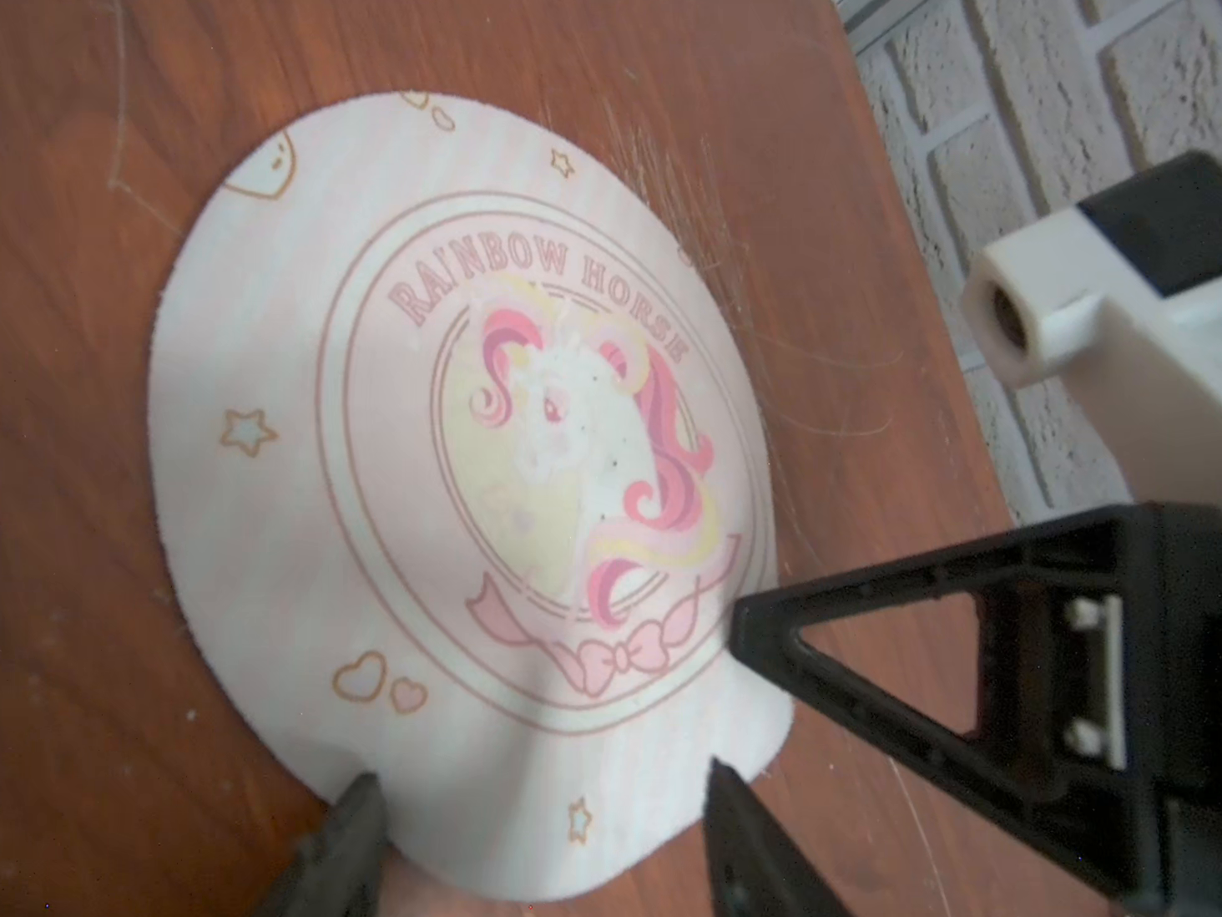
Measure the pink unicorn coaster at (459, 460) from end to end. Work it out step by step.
True size ≈ 17.2 cm
Opposite edges: (410, 93), (517, 899)
Size in the image = √((517 − 410)² + (899 − 93)²) = 813 px
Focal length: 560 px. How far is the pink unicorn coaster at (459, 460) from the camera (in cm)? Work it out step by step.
Distance from the camera = focal length × true size / size in the image = 560 × 17.2 / 813 = 11.8 cm
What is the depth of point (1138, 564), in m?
0.108
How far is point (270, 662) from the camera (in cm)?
9.5
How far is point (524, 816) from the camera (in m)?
0.116
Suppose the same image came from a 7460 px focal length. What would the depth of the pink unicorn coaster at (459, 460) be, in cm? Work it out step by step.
Distance from the camera = focal length × true size / size in the image = 7460 × 17.2 / 813 = 157.8 cm
